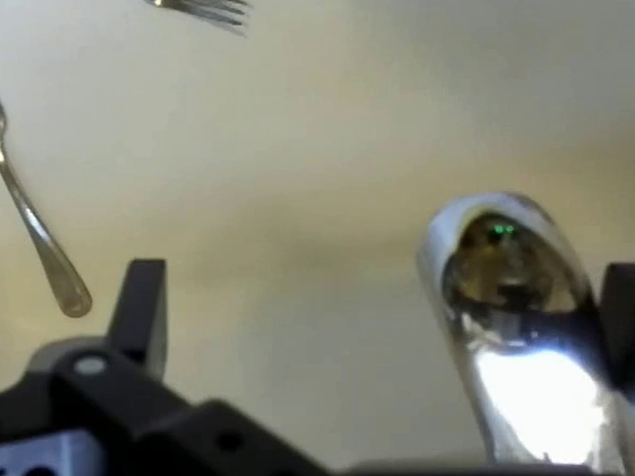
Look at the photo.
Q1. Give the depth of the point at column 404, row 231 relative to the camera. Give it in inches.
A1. 21.4 in

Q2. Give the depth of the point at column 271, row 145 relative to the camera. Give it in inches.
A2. 20.6 in

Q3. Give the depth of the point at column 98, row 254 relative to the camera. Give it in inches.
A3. 21.6 in

